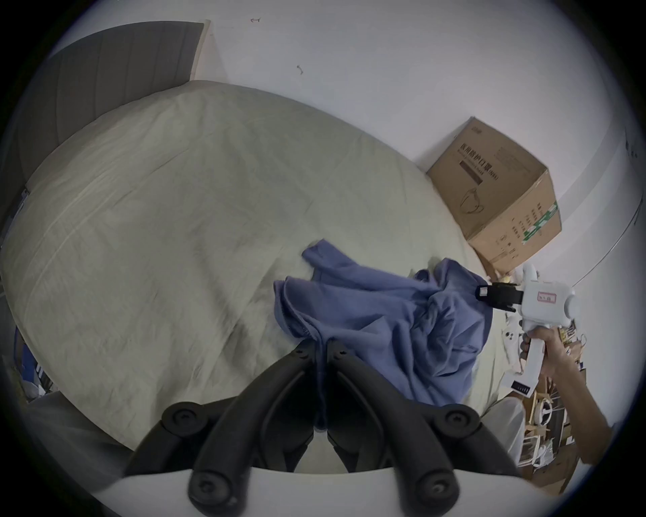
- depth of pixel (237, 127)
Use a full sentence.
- Looking through the camera, pixel (237, 127) is about 360 mm away.
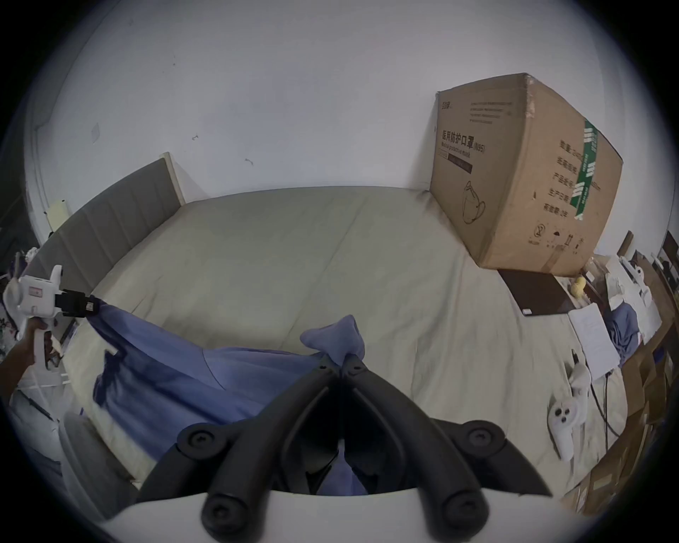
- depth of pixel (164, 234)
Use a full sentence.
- Looking through the camera, pixel (164, 234) is about 701 mm away.
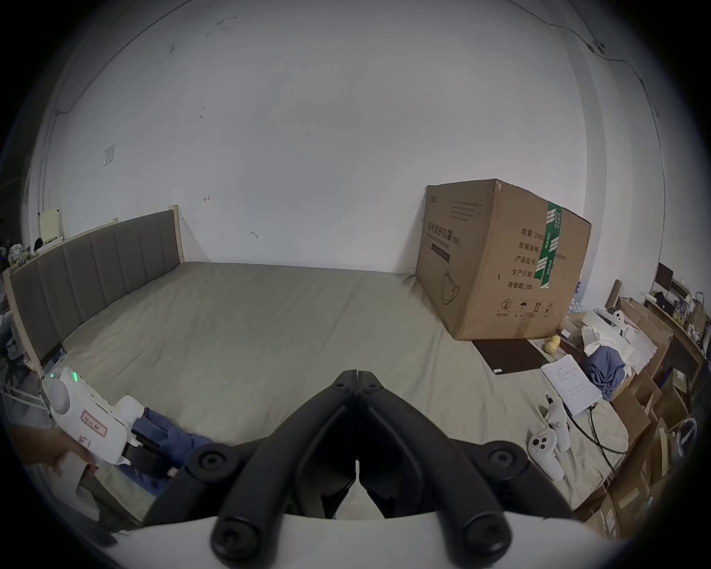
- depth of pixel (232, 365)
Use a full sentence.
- Looking through the camera, pixel (232, 365) is about 434 mm away.
